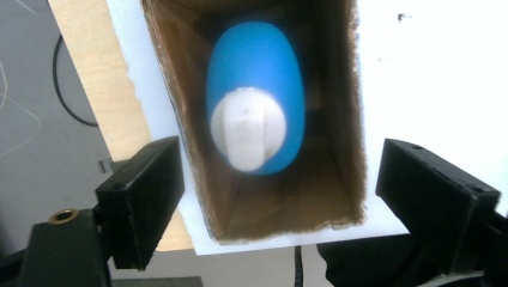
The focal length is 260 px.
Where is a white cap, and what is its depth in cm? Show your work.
Position in the image: (247, 124)
Edges: (224, 97), (272, 155)
Size in pixels = √((272 - 224)² + (155 - 97)²) = 75 px
True size ≈ 3.1 cm
Depth = focal length · true size / size in pixels = 260 · 3.1 / 75 = 10.7 cm
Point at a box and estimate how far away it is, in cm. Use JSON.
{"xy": [303, 200], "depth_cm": 18.9}
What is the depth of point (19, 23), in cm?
100.1
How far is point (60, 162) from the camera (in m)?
1.169
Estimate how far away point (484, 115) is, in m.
0.276
